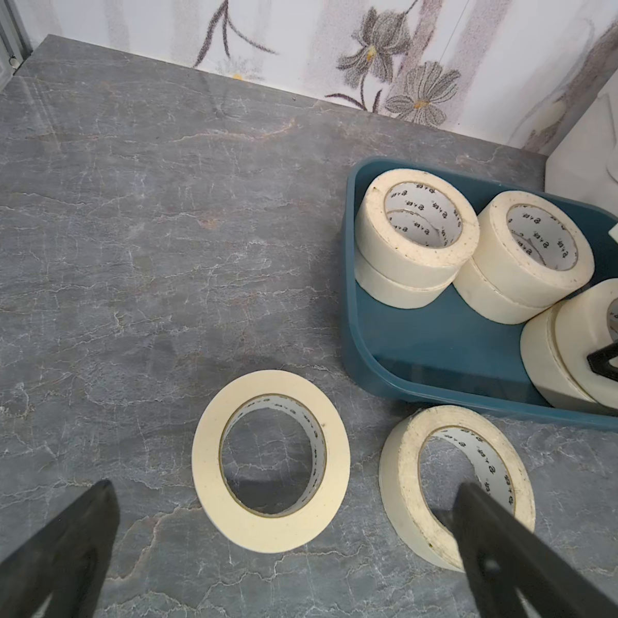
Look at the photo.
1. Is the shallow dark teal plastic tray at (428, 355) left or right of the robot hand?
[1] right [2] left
[1] right
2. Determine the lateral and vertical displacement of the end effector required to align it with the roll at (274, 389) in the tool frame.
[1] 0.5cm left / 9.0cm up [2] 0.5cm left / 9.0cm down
[2] 0.5cm left / 9.0cm down
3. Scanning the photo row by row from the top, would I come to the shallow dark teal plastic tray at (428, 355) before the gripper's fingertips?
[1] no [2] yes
[2] yes
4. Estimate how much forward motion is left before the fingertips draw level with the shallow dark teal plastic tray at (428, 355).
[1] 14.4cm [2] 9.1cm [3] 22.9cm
[3] 22.9cm
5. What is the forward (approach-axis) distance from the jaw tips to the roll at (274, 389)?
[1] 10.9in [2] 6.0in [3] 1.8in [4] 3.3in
[2] 6.0in
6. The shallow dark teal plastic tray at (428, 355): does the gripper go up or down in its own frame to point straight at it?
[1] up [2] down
[2] down
